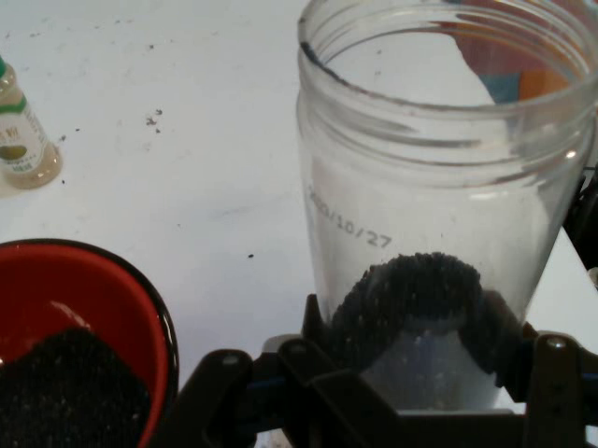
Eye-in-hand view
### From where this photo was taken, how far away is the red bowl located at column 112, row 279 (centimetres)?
25.7 centimetres

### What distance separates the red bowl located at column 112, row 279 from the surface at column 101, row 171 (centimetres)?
14.6 centimetres

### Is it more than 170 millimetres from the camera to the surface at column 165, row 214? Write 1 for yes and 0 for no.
1

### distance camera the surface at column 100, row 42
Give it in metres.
0.475 metres

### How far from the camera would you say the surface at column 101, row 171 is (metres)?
0.381 metres

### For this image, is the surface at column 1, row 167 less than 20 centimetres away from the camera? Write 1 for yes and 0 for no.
0

